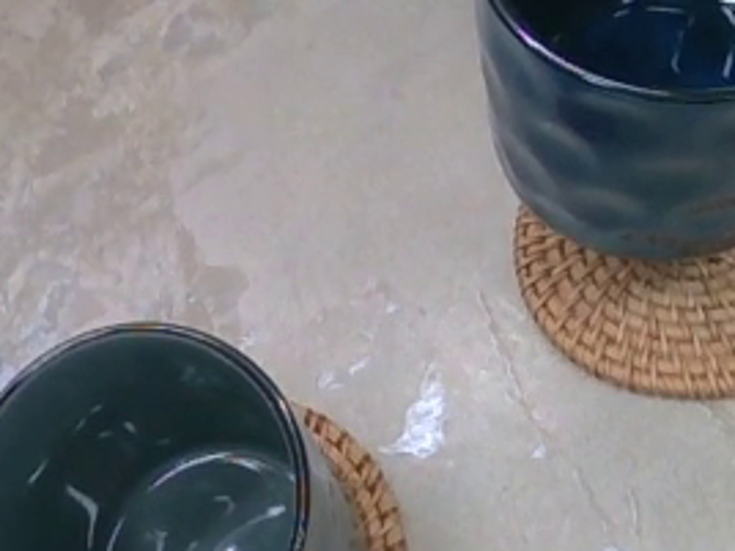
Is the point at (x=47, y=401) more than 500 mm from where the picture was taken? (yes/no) No
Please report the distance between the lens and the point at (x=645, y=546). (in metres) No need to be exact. 0.33 m
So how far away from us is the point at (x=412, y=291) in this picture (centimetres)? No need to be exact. 38 cm
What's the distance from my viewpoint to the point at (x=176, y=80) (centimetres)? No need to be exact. 43 cm
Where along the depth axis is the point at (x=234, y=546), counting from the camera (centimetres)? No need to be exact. 34 cm
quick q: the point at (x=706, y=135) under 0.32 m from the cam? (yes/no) Yes
